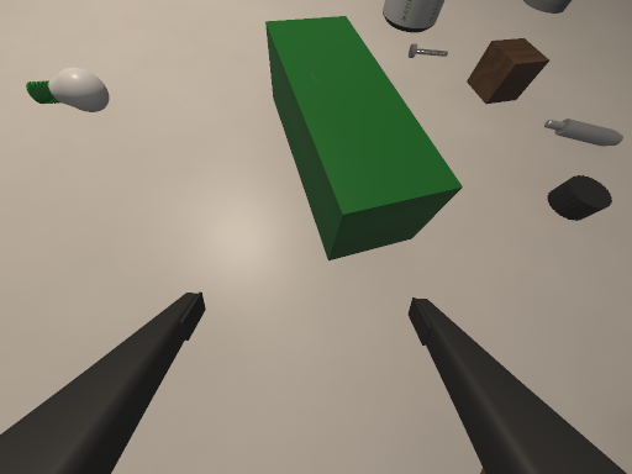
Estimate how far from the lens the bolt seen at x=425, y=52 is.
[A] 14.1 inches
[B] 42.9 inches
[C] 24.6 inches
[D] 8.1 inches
[D] 8.1 inches
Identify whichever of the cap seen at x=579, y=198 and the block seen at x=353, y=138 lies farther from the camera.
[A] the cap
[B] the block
[A] the cap
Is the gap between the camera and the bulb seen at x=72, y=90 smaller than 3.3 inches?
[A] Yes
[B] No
[B] No
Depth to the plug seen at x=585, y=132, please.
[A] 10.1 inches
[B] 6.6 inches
[B] 6.6 inches
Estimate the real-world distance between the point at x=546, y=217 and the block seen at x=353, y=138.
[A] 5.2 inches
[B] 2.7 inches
[A] 5.2 inches
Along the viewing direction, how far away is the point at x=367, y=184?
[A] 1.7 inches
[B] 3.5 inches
[B] 3.5 inches
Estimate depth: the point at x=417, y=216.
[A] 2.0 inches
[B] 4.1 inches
[B] 4.1 inches
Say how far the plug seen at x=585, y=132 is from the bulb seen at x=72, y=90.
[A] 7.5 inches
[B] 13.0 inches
[B] 13.0 inches
